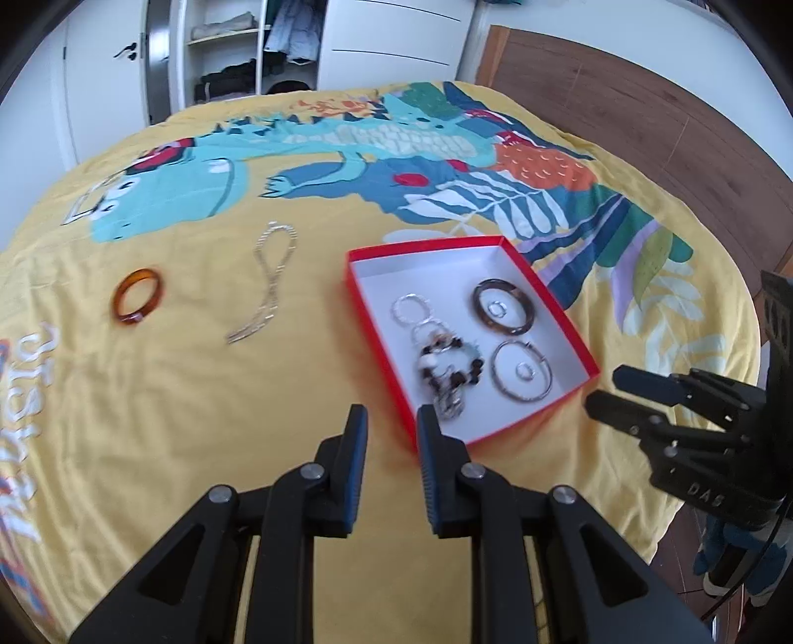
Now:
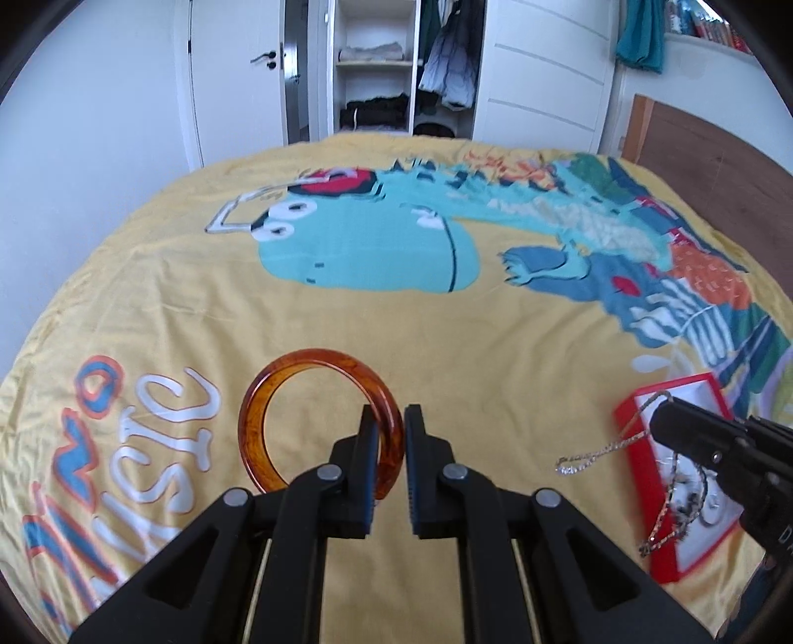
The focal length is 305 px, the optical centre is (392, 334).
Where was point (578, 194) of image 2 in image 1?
[400, 117]
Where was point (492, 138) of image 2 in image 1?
[335, 85]
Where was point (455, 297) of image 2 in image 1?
[211, 219]
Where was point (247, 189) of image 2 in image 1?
[97, 181]
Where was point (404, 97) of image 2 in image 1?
[253, 61]
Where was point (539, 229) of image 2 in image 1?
[324, 150]
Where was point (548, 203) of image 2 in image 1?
[352, 129]
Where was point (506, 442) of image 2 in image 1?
[219, 316]
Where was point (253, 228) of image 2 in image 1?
[92, 212]
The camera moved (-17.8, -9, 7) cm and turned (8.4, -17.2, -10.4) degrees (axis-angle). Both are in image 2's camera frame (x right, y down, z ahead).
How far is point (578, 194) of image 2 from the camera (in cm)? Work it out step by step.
In image 1: (400, 117)
Lens distortion: too large to triangulate
Estimated depth ~ 68.0 cm
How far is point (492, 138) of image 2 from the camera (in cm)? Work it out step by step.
In image 1: (335, 85)
Lens distortion: too large to triangulate
Estimated depth ~ 116.2 cm
